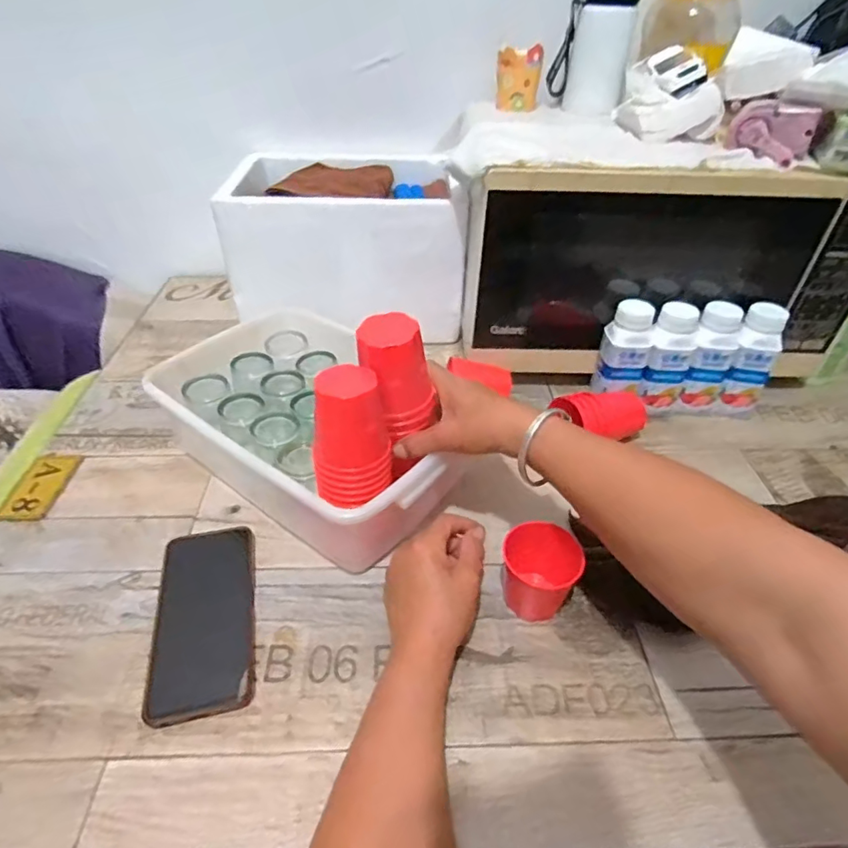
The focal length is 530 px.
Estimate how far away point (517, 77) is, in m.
0.673
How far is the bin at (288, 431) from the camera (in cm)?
55.5
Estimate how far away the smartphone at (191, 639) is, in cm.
44.2
